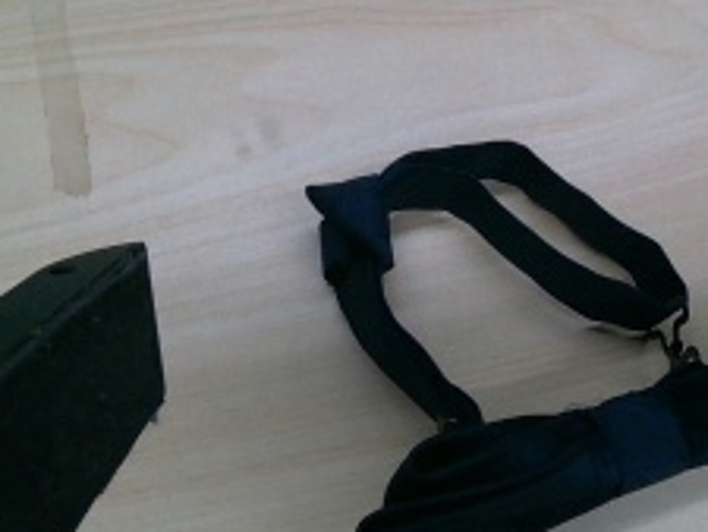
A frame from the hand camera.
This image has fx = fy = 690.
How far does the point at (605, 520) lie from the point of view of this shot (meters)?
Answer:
0.158 m.
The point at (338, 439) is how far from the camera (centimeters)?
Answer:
I'd estimate 16.7 cm.
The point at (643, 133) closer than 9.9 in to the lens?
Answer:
Yes.
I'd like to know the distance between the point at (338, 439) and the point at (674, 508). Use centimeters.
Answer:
My estimate is 8.4 cm.
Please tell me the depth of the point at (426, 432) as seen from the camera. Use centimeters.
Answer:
Roughly 16.6 cm from the viewpoint.
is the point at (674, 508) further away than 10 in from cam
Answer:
No.
